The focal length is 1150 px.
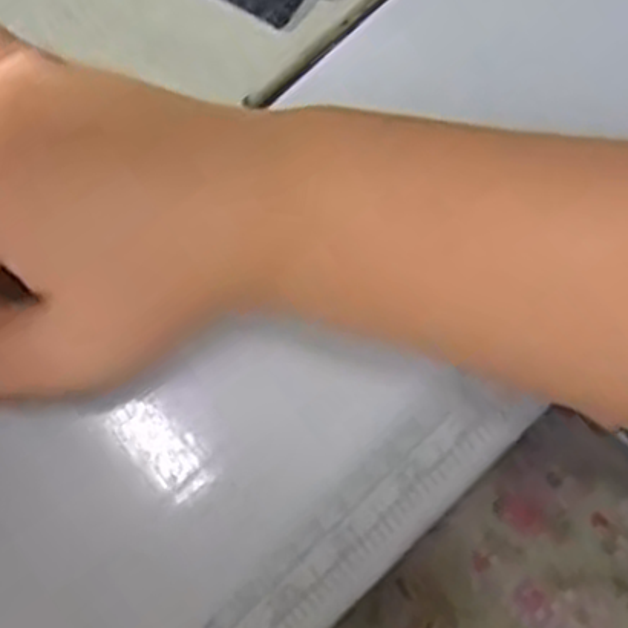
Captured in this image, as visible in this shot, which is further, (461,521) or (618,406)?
(461,521)

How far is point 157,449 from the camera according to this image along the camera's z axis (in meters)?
0.330

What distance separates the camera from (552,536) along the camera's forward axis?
0.487 meters

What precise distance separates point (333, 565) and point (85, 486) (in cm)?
7.4

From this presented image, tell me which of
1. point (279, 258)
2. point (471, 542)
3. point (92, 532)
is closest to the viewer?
point (279, 258)

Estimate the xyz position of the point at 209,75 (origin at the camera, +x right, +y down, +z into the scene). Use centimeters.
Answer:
(-3.2, -7.3, 34.7)

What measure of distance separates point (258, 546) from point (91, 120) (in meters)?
0.129

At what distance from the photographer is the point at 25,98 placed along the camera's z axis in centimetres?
28.3

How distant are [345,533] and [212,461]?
1.69 inches

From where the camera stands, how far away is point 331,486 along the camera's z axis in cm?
33.3

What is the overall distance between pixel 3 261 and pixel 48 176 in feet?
0.080

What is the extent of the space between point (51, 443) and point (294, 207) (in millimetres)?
101

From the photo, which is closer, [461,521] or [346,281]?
[346,281]

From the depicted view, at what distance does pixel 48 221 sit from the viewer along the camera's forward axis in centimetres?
27.3

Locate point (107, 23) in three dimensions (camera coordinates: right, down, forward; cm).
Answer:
(-6.4, -9.0, 34.7)

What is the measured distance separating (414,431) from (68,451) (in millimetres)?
100

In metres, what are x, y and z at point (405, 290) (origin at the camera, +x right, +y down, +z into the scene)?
(0.023, -0.006, 0.300)

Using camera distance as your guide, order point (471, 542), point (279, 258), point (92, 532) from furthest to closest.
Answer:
point (471, 542), point (92, 532), point (279, 258)

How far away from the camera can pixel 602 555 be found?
0.487 m

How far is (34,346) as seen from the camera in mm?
290

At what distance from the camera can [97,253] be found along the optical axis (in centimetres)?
27.9

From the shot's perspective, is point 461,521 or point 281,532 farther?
point 461,521

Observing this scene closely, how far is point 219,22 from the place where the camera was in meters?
0.349
